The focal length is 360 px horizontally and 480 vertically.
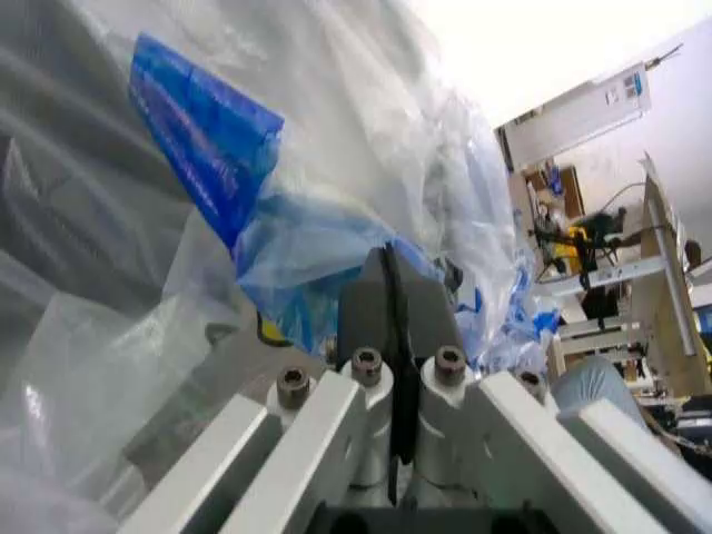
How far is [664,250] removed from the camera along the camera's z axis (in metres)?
1.311

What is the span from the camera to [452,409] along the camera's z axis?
0.085 meters

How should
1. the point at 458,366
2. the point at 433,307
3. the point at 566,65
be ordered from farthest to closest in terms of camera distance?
the point at 566,65
the point at 433,307
the point at 458,366

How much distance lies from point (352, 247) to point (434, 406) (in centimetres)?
5.8

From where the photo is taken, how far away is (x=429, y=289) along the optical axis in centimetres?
11.5

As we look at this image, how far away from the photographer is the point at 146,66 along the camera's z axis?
117 millimetres

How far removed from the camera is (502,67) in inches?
20.88

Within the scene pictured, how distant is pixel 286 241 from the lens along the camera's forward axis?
0.132 m

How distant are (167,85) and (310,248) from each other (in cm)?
6.2

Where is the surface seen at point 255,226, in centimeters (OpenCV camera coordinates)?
(-3.5, -1.2, 13.0)

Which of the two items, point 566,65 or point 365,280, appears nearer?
point 365,280

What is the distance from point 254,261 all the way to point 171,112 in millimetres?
46

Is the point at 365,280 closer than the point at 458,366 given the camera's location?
No

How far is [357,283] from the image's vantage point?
0.113 meters

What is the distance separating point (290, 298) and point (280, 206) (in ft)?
0.084

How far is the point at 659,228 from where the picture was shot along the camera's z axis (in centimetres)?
133.2

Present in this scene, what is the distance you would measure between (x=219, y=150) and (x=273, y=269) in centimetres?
3.5

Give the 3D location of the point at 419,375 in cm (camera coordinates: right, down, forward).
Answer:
(1.7, 2.0, 9.2)

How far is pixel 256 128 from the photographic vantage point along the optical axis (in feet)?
0.396

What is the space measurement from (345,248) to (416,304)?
0.035 m

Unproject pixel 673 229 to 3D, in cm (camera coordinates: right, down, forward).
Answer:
(115.5, -10.8, 128.9)

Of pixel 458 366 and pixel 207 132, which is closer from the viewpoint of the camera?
pixel 458 366

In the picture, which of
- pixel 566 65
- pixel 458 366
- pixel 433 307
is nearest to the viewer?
pixel 458 366
